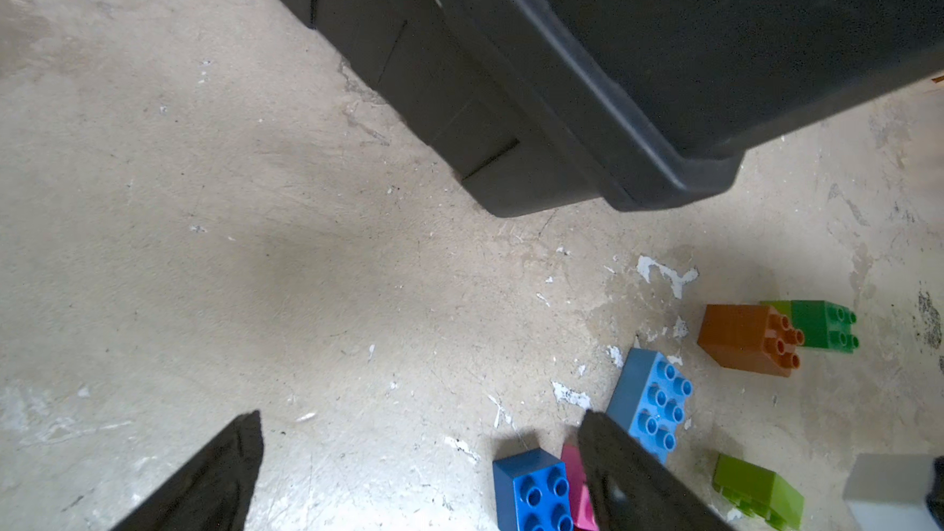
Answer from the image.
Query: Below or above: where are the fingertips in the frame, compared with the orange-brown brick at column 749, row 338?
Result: In the frame, the fingertips are below the orange-brown brick at column 749, row 338.
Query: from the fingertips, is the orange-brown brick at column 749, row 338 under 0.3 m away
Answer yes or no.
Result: yes
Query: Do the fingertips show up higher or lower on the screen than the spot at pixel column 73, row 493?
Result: The fingertips are higher in the photo.
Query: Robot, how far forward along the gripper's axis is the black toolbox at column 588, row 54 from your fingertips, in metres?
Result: Roughly 0.047 m ahead of the tips.
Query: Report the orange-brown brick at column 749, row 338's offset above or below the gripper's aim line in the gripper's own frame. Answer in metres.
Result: The gripper should go 0.076 m down.
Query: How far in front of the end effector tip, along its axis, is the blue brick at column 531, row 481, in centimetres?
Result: About 4.3 cm along the axis.
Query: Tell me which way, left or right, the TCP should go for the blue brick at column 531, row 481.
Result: It's right for the blue brick at column 531, row 481.
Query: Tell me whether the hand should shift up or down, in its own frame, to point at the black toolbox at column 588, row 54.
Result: Shift up.
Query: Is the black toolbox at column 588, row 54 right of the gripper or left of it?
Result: The answer is right.
